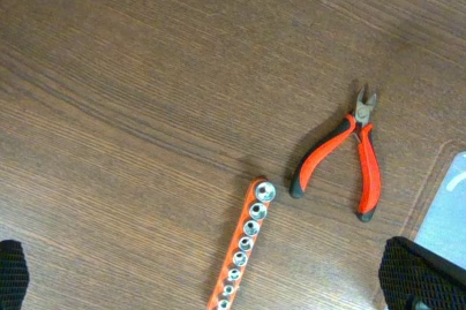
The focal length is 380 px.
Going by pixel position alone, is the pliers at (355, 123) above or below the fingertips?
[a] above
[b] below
a
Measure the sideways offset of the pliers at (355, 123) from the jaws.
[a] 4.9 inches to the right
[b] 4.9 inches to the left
a
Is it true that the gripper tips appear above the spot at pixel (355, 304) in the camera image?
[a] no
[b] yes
b
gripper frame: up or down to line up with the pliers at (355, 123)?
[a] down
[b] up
a
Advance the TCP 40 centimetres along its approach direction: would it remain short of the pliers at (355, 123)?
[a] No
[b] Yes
a
